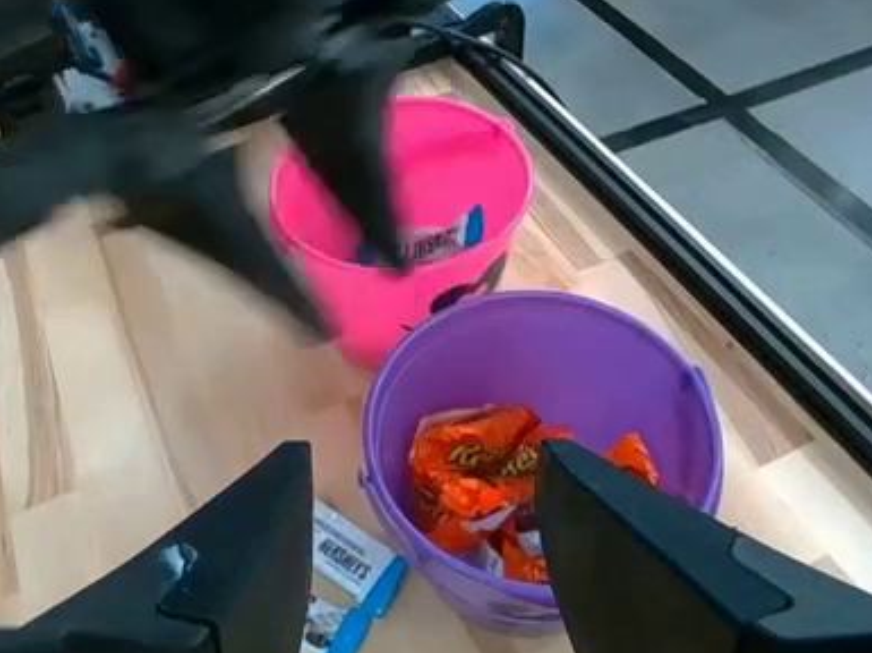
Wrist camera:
(1) 0.59 m forward along the gripper axis — would that still leave it short of the purple bucket at [537, 348]? (yes/no)
Solution: No
(2) Give the end-effector-frame move to the pink bucket at [460, 168], all three parts. Round it.
Solution: Right: 0.04 m, then up: 0.00 m, then forward: 0.38 m
(3) Right or left: which way to slide the gripper toward the purple bucket at [537, 348]?
Solution: Right
